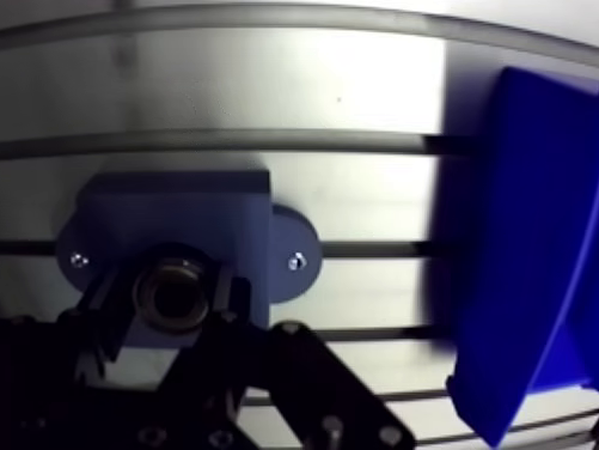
If I'm looking through this camera, how far away is pixel (567, 364), in mm? Format: JSON

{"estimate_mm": 222}

Please tell me the depth of pixel (227, 93) as seen from the camera. Give it in mm. Format: JSON

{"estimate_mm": 170}

Looking at this photo, would you say pixel (52, 30) is nearer to the camera than pixel (494, 140)? Format: JSON

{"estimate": true}

How far is pixel (2, 172) from pixel (60, 180), in mm? Format: JSON

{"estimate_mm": 30}

Is pixel (2, 172) at less than 120 mm from the camera? Format: JSON

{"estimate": false}

From the viewpoint of this shot, is pixel (500, 188) under 90 mm away? Format: JSON

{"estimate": false}

